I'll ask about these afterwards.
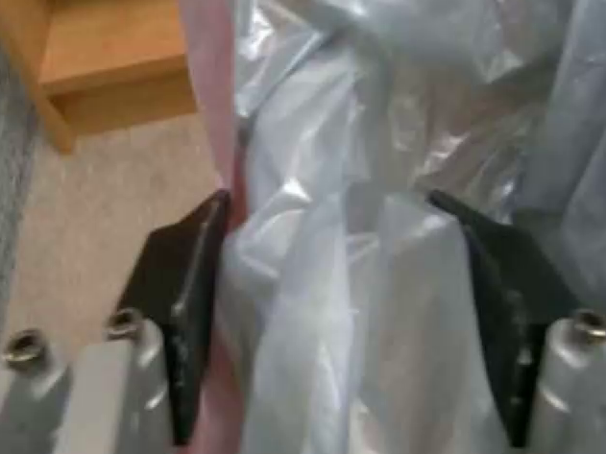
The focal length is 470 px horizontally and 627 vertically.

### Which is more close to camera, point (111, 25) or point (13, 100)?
point (111, 25)

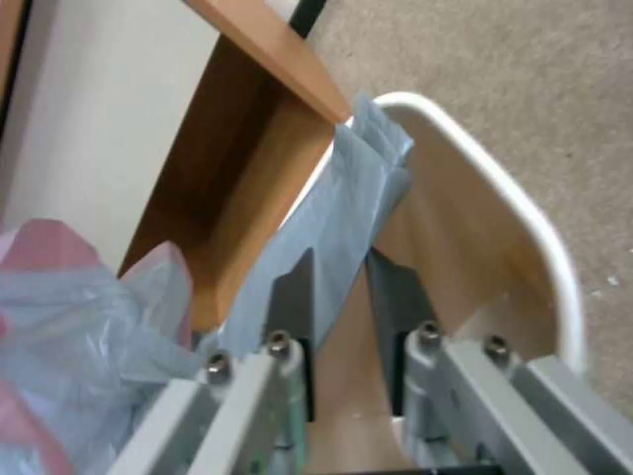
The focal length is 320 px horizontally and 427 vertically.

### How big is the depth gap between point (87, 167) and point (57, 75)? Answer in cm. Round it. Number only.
6

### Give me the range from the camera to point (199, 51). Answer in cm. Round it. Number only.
36

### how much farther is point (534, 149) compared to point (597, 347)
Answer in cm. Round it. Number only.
7

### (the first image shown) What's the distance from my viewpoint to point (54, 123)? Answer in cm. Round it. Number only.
43

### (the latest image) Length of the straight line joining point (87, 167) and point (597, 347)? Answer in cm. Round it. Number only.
56

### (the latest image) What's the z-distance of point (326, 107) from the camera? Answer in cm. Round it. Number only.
46

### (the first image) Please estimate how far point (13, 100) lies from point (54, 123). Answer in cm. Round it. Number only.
10

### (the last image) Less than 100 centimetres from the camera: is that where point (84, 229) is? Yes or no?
yes

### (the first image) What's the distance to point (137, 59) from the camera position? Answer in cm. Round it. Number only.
41

